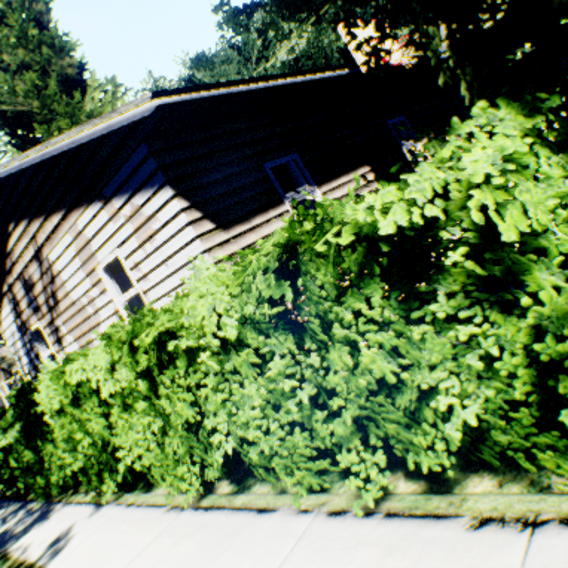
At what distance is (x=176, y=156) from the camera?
697cm

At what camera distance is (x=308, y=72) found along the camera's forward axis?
7703 millimetres

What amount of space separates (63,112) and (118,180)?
1358 cm

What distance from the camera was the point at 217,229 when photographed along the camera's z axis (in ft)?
23.2

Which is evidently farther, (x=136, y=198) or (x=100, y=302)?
(x=100, y=302)

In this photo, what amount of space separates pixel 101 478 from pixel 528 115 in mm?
7823

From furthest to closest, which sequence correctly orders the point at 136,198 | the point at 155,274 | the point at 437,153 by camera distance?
the point at 155,274
the point at 136,198
the point at 437,153

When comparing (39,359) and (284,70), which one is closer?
(39,359)

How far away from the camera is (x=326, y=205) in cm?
324

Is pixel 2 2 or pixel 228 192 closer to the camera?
pixel 228 192

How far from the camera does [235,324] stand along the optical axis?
4133 millimetres

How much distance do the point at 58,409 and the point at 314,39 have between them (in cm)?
4003

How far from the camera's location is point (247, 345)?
4759 millimetres

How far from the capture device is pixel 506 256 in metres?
2.63

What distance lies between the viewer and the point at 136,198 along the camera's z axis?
7309 millimetres

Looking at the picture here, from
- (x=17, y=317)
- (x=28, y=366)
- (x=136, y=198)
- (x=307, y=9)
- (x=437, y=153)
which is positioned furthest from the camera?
(x=307, y=9)

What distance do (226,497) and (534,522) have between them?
10.9 feet

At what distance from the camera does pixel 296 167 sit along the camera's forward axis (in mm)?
9047

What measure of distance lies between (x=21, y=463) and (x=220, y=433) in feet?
21.7

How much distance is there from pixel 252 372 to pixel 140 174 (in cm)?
412

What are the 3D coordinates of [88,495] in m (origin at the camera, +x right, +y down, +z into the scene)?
(-3.39, 3.59, 8.39)

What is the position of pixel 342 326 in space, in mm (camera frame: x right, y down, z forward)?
(421, 294, 3611)

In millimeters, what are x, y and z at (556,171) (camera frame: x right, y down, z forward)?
(1358, -576, 2436)
